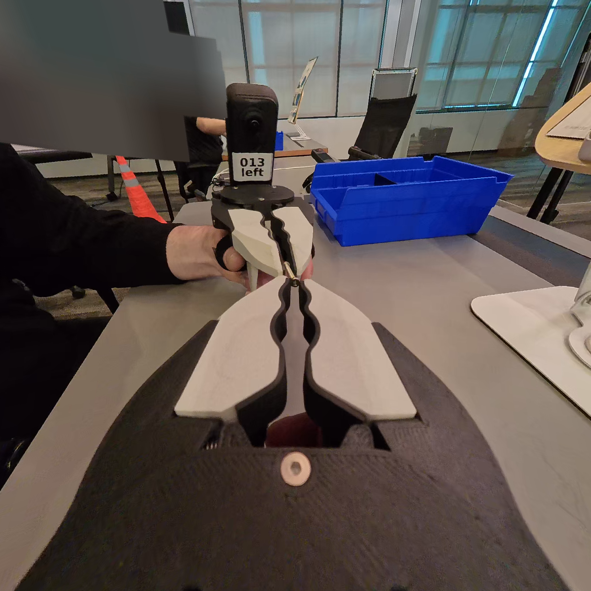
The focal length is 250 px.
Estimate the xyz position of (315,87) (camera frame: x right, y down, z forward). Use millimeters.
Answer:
(328, -3492, 4164)

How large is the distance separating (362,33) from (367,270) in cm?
540.9

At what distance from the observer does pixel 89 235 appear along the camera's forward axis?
31.8 centimetres

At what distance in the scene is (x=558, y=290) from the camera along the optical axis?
316 mm

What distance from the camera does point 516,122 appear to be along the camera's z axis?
4.441 meters

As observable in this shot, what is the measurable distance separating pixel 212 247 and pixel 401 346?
0.264m

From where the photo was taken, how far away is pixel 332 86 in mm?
4192

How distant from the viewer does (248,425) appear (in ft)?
0.228

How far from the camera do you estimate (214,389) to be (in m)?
0.070

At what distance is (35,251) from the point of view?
0.294 m

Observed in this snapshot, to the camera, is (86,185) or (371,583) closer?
(371,583)

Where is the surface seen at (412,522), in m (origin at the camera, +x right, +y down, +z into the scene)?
(0.021, 0.040, 0.043)

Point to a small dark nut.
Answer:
[295, 282]

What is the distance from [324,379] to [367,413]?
15 mm

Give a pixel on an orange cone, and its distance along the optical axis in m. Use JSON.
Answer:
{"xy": [134, 192], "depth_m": 2.294}

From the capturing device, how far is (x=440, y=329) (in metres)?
0.274

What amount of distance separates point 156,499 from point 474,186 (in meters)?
0.514

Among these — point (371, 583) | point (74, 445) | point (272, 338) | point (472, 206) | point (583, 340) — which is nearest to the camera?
point (371, 583)

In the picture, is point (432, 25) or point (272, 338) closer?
point (272, 338)
